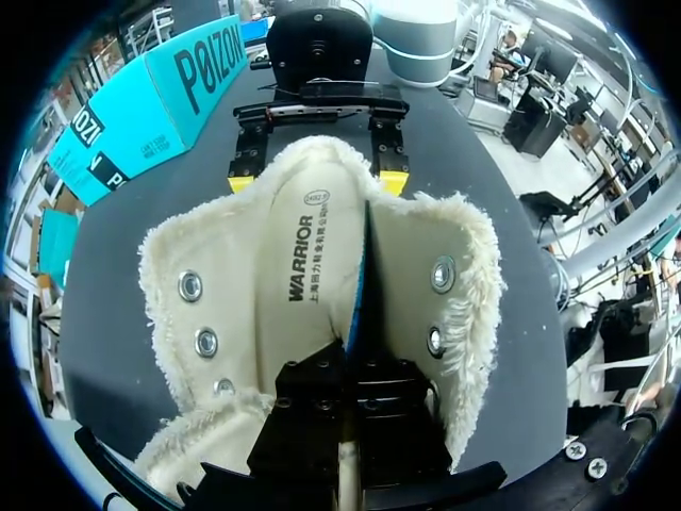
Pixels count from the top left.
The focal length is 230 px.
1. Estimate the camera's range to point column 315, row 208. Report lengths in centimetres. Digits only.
12.2
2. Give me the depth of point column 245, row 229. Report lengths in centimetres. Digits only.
9.5
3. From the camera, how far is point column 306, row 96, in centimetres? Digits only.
12.7
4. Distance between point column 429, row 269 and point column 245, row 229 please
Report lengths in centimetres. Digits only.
8.0
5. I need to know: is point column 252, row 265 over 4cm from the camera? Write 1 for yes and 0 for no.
1
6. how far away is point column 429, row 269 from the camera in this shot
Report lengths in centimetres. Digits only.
6.7
